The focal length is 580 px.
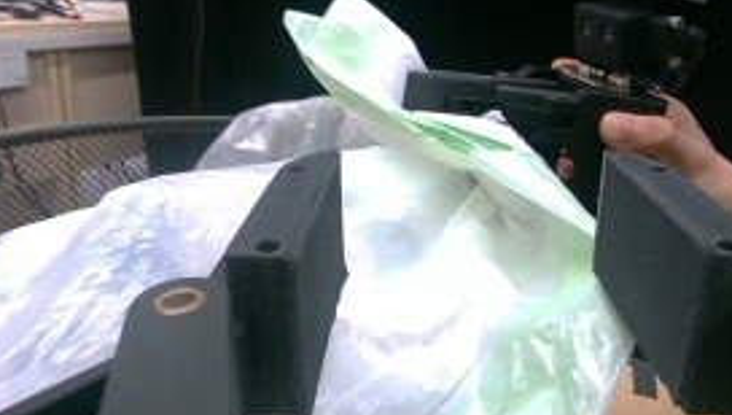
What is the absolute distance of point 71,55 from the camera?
61.22 inches

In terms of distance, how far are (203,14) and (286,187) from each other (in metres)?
1.514

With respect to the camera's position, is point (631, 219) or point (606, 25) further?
point (606, 25)

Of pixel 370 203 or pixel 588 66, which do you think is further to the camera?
pixel 588 66

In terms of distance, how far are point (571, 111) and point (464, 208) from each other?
0.447 feet

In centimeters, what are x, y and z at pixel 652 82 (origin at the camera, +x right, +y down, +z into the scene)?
(13.8, -6.0, 26.7)

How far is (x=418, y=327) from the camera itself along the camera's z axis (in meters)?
0.124

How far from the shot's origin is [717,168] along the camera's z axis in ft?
0.905

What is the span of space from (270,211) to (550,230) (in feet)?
0.242

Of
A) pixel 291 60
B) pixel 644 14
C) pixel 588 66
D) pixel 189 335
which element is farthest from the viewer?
pixel 291 60

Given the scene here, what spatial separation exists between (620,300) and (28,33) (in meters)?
1.667

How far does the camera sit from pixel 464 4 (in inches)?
48.06

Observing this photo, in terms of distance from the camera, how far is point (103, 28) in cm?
159.8

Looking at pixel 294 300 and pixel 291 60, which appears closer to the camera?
pixel 294 300

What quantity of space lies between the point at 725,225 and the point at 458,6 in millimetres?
1247

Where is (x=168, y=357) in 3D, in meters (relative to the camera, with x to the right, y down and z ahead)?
(-0.020, 0.015, 0.061)

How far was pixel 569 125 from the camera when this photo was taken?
274 millimetres

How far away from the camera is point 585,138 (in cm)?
27.1

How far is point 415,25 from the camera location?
130.3 cm

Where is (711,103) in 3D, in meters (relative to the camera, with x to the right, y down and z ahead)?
(0.640, -0.191, 1.018)

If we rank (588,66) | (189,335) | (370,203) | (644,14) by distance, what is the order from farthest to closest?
(588,66) > (644,14) > (370,203) > (189,335)

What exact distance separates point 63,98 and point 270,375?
5.619 ft

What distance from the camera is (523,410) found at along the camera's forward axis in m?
0.095
